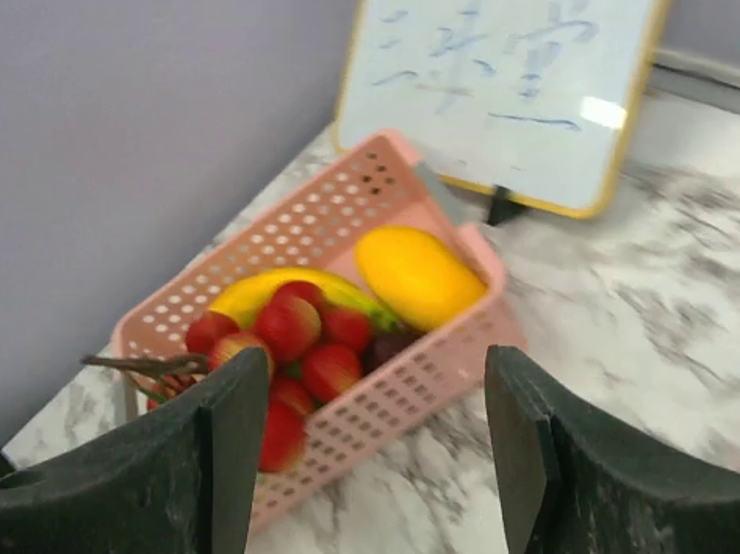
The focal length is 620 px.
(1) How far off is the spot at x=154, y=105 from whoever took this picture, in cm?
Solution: 62.4 cm or so.
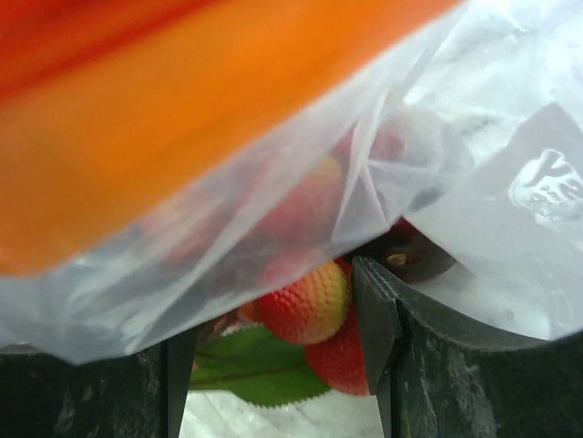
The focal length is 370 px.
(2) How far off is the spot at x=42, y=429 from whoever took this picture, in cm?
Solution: 5.6 cm or so.
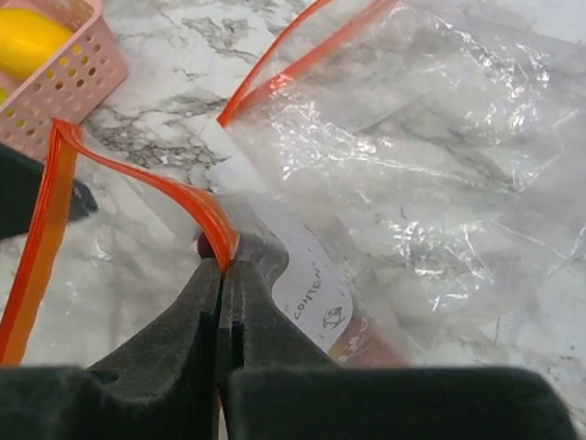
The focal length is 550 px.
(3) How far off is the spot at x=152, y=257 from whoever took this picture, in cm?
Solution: 43.0 cm or so.
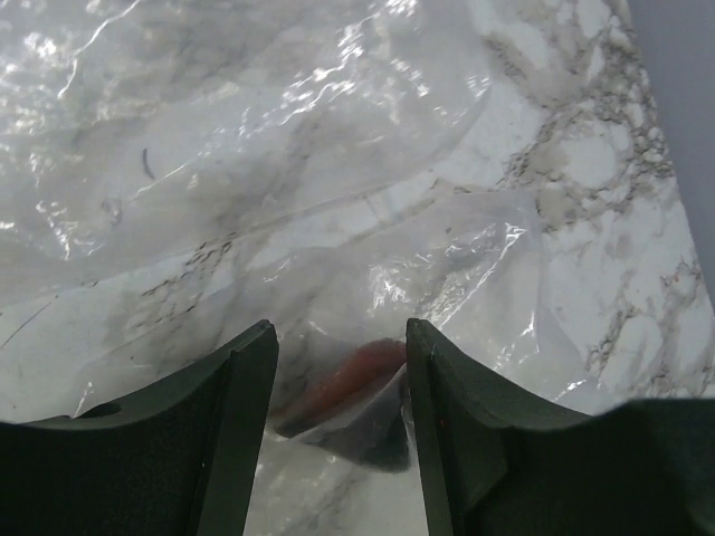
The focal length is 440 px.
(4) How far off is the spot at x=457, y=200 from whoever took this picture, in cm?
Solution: 24.3 cm or so.
